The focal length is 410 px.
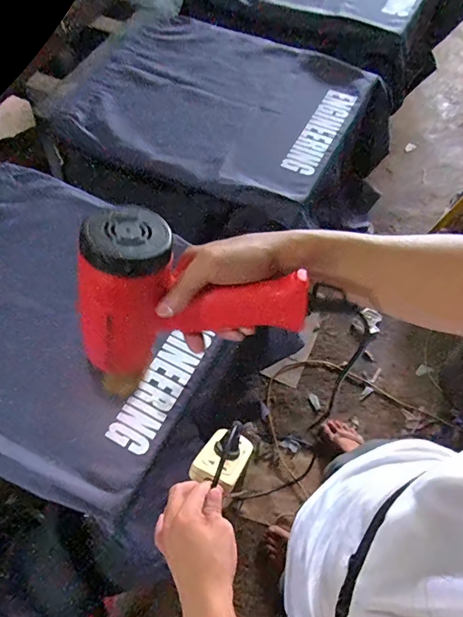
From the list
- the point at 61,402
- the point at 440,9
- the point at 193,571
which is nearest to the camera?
the point at 193,571

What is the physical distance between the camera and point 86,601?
53.8 centimetres

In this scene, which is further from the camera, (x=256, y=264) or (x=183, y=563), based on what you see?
(x=183, y=563)

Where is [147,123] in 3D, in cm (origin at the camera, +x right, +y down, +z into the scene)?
(-16.8, -37.2, 83.4)

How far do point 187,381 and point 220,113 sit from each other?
0.539m

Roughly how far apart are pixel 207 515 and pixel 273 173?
23.04 inches

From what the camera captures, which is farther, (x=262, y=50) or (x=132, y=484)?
(x=262, y=50)

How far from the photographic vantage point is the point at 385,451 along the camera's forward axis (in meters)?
0.560

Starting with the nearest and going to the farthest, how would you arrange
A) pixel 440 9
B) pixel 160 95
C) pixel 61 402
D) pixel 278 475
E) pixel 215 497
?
pixel 215 497
pixel 61 402
pixel 160 95
pixel 440 9
pixel 278 475

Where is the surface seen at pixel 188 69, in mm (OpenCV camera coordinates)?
(-92, -517, 897)

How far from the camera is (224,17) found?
1.093 metres

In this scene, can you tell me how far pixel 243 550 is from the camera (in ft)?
4.044

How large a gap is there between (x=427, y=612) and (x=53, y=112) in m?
0.975

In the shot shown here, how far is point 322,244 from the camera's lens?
13.98 inches

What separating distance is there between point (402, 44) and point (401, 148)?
1019 millimetres

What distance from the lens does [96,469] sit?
0.543m

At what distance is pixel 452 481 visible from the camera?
0.353 meters

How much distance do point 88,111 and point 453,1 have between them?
961 millimetres

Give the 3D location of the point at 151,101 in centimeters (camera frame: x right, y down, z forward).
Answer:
(-16.6, -43.1, 86.4)

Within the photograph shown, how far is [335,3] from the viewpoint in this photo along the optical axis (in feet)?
3.294

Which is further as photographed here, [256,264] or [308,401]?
[308,401]

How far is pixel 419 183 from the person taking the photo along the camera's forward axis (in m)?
1.807

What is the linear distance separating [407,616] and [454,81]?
8.451ft
